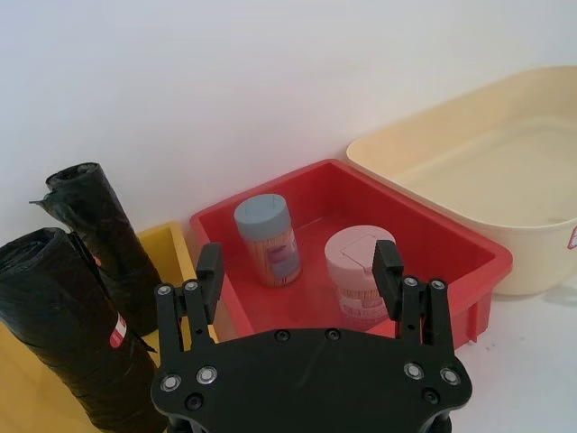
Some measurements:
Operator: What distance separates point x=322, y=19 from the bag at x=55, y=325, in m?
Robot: 0.339
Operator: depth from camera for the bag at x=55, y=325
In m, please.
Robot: 0.186
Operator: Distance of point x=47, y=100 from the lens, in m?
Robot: 0.288
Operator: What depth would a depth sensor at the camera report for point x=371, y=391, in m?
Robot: 0.100
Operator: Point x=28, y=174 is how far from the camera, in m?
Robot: 0.300
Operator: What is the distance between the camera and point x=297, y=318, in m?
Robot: 0.315
